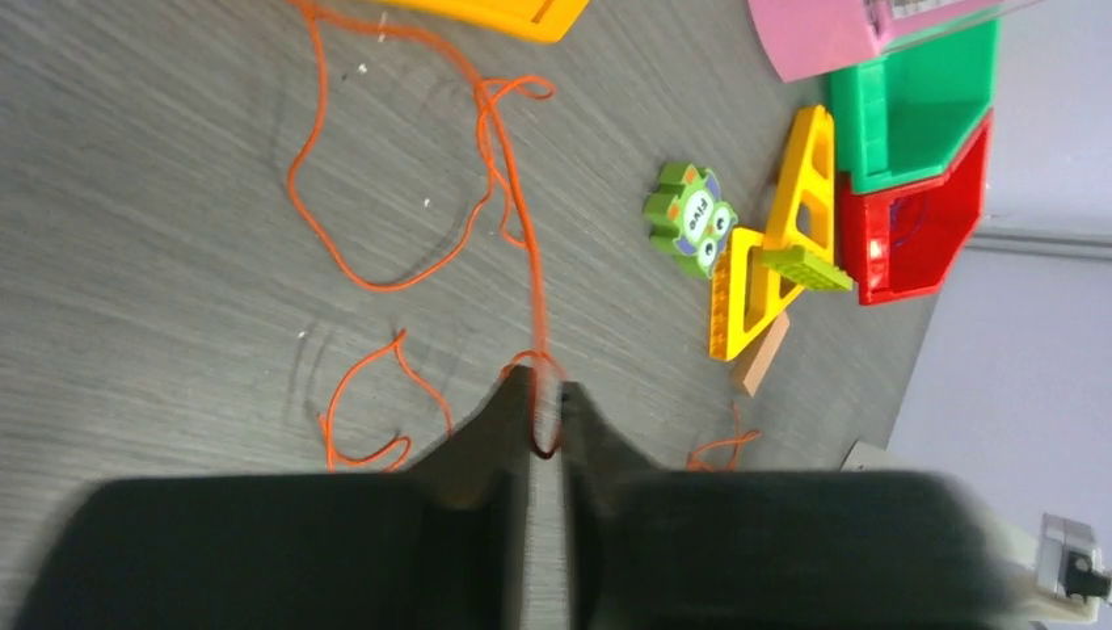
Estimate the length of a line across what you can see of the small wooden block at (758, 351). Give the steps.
Physical size ~ 6.8 cm
Endpoints: (740, 389), (776, 316)
Size in pixels = sqrt((776 - 740)**2 + (389 - 316)**2) = 81 px
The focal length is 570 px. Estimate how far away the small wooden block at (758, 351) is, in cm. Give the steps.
Depth = focal length * physical size / size in pixels = 570 * 6.8 / 81 = 47.9 cm
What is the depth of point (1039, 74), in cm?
57.2
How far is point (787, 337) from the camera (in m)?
0.507
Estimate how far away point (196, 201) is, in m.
0.183
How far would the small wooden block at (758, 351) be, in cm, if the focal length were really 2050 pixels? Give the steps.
Depth = focal length * physical size / size in pixels = 2050 * 6.8 / 81 = 172.1 cm
